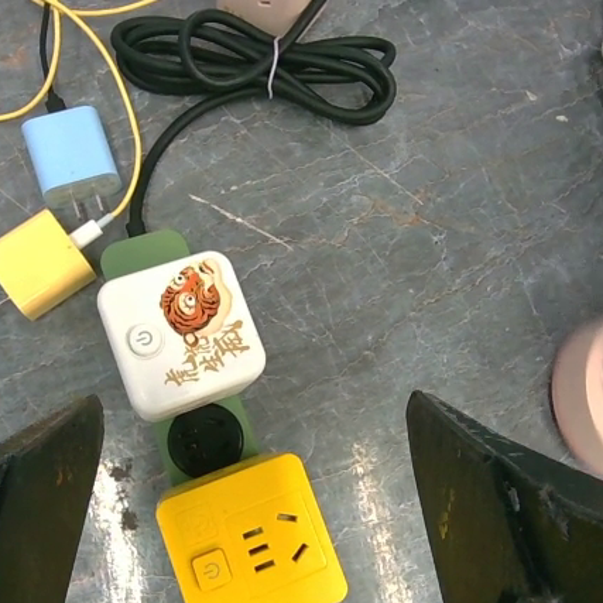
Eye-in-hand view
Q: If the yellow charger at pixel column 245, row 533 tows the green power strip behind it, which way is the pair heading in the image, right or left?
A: right
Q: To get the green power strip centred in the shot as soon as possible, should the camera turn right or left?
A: left
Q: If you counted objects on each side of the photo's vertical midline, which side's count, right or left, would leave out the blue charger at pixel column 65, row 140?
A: right
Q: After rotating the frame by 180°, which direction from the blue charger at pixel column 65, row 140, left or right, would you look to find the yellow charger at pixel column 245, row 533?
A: left
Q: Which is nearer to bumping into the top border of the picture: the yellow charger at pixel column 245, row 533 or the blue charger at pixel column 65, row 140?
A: the blue charger
